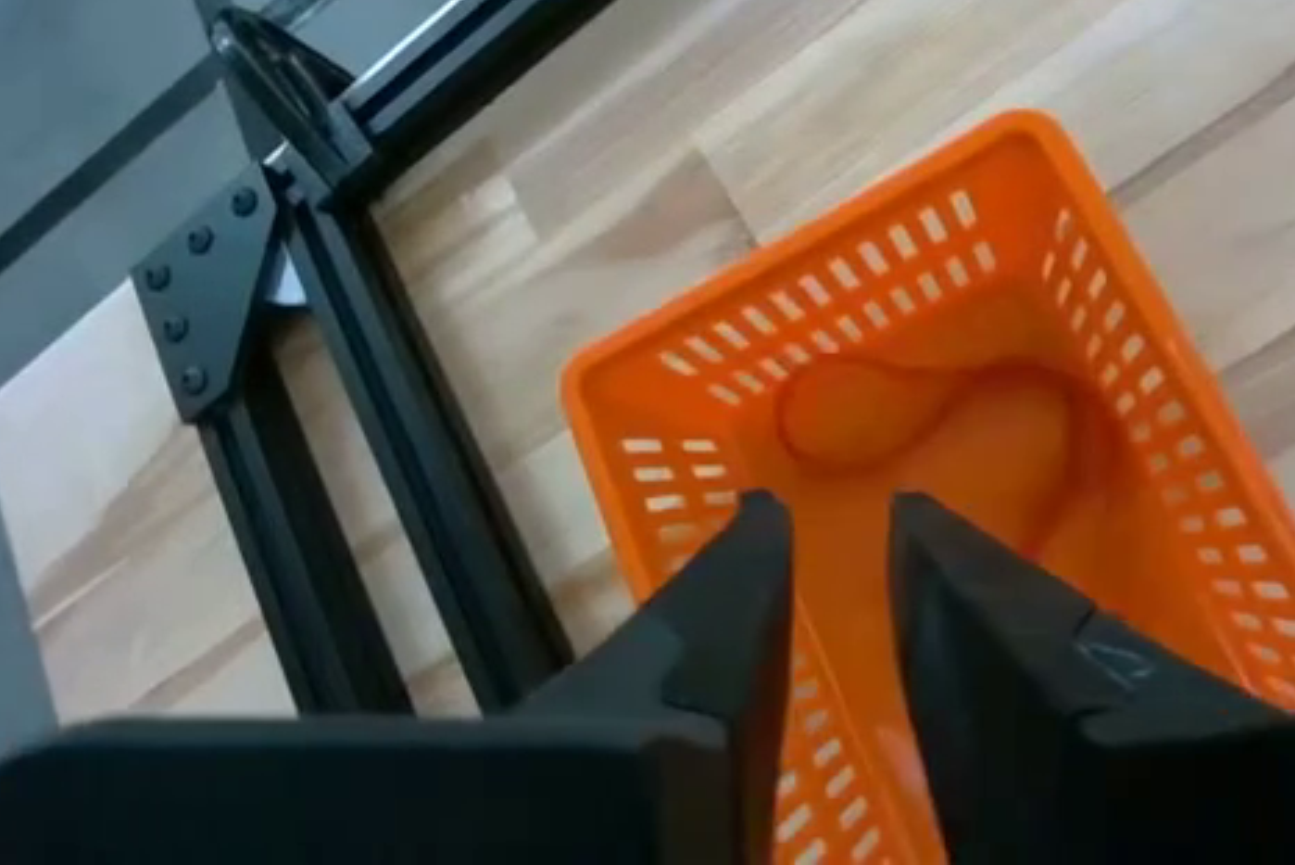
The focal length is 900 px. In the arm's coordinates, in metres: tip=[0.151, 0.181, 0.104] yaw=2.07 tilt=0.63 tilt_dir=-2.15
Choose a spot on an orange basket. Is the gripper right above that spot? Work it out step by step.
Orange basket: at (937, 349)
Where the gripper would land: (958, 543)
Offset right in the picture ≈ -0.002 m
Offset up in the picture ≈ 0.046 m
Picture right, in the arm's axes = (cos(yaw), sin(yaw)) = (cos(2.07), sin(2.07)) = (-0.479, 0.878)
Picture up, in the arm's axes = (-sin(yaw), cos(yaw)) = (-0.878, -0.479)
Move = offset right * picture right + offset up * picture up = -0.002 * (-0.479, 0.878) + 0.046 * (-0.878, -0.479) = (-0.039, -0.024) m
Goal = tip + move = (0.151, 0.181) + (-0.039, -0.024) = (0.112, 0.157) m
Distance to move = sqrt((-0.039)^2 + (-0.024)^2) = 0.046 m
Lined up (within 0.02 m)? 0.046 >= 0.02, so no
